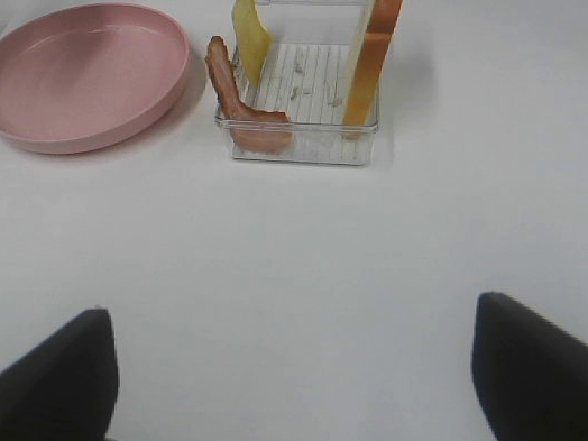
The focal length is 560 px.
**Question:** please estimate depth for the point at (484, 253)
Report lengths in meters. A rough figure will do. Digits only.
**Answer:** 0.42

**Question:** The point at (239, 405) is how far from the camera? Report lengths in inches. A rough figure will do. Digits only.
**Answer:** 14

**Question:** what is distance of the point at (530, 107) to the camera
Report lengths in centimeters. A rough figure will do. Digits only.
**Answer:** 51

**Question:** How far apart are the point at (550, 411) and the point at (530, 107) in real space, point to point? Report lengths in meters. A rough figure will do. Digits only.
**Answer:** 0.47

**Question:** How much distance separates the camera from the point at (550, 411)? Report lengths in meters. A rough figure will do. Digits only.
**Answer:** 0.09

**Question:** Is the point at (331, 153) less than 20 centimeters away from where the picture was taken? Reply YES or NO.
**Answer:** NO

